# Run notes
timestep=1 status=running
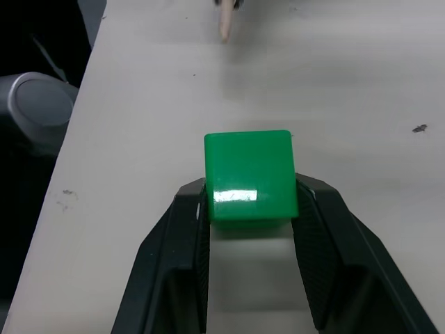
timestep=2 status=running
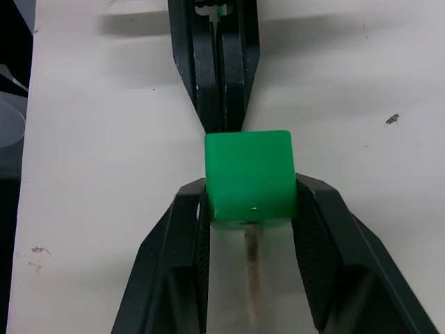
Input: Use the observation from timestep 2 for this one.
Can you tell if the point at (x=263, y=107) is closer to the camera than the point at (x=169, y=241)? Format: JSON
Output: {"result": false}
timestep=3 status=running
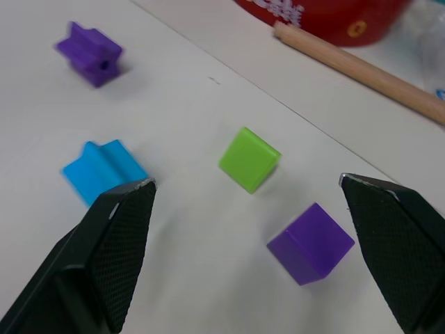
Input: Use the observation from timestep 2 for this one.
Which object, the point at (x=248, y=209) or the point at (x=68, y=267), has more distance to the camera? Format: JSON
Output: {"result": "point at (x=68, y=267)"}
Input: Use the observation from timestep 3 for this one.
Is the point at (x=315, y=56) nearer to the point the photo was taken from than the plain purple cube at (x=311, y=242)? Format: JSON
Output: {"result": false}
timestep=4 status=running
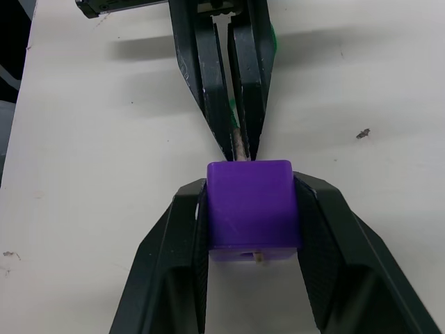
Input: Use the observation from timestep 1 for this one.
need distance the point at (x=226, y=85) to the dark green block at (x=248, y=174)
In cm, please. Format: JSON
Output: {"result_cm": 6.3}
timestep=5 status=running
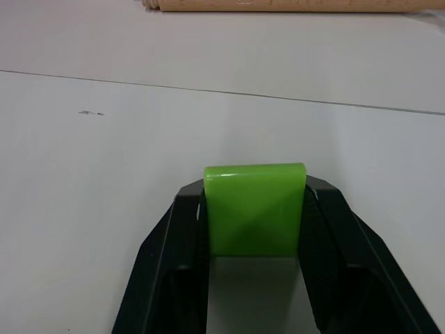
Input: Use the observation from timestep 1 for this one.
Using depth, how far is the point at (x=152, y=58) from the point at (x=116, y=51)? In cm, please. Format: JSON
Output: {"result_cm": 2.2}
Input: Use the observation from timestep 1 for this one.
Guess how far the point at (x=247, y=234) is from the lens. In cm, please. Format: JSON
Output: {"result_cm": 9.9}
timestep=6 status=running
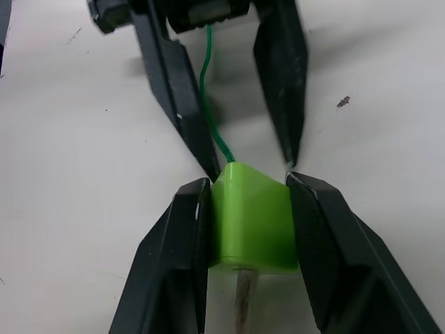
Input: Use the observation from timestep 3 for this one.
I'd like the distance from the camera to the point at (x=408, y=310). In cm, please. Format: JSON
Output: {"result_cm": 6.7}
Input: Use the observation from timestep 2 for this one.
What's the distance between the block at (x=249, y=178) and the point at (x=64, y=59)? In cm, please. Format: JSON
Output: {"result_cm": 11.4}
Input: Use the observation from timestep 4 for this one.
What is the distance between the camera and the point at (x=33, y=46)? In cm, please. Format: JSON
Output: {"result_cm": 14.9}
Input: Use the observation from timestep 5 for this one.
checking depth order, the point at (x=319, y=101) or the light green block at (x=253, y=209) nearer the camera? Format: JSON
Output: {"result": "light green block at (x=253, y=209)"}
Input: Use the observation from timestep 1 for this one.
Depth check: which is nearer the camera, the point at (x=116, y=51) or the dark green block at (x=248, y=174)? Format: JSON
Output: {"result": "dark green block at (x=248, y=174)"}
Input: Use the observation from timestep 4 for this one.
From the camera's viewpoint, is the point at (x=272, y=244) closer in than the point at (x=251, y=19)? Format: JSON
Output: {"result": true}
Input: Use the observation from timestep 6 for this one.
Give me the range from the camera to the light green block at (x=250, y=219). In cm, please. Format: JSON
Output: {"result_cm": 7.8}
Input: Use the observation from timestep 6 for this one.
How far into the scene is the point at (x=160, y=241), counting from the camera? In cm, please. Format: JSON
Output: {"result_cm": 6.4}
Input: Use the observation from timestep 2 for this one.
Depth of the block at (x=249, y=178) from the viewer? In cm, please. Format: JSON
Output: {"result_cm": 8.1}
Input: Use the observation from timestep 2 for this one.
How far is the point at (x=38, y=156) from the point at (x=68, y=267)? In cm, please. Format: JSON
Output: {"result_cm": 5.0}
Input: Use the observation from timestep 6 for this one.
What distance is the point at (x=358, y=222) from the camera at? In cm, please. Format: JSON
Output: {"result_cm": 6.6}
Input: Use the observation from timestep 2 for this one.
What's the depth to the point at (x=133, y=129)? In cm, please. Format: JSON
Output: {"result_cm": 11.7}
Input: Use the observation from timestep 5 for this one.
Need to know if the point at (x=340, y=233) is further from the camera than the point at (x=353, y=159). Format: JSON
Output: {"result": false}
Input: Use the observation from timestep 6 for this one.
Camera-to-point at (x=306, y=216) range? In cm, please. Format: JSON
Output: {"result_cm": 7.7}
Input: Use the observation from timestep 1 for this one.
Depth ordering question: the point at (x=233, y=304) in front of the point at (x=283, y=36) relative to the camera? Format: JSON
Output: {"result": true}
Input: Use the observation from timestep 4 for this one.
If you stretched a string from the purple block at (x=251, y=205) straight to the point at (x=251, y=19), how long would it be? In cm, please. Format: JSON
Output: {"result_cm": 6.7}
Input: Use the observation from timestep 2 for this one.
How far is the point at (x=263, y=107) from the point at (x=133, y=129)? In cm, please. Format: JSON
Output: {"result_cm": 5.6}
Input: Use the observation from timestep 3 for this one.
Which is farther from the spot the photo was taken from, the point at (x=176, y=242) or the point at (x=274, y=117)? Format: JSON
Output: {"result": "point at (x=274, y=117)"}
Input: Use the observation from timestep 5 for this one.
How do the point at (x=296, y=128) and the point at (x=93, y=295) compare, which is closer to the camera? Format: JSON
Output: {"result": "point at (x=93, y=295)"}
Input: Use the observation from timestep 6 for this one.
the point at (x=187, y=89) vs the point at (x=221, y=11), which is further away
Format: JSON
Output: {"result": "point at (x=221, y=11)"}
